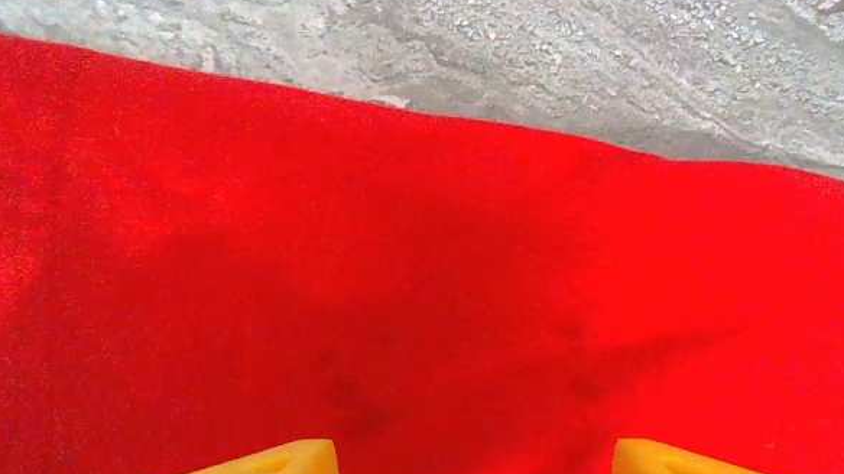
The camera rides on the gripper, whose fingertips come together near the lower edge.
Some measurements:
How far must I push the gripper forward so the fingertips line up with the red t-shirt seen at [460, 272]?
4.7 centimetres
